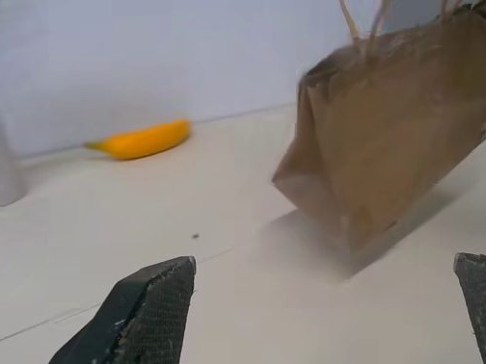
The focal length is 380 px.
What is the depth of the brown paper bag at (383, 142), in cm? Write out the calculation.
Actual size ≈ 16.9 cm
Opposite edges: (353, 250), (416, 26)
Apparent size = √((416 - 353)² + (250 - 26)²) = 233 px
Depth = focal length × actual size / apparent size = 380 × 16.9 / 233 = 27.6 cm
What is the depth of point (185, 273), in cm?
9.6
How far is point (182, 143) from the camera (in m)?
0.634
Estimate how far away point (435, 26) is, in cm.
27.8
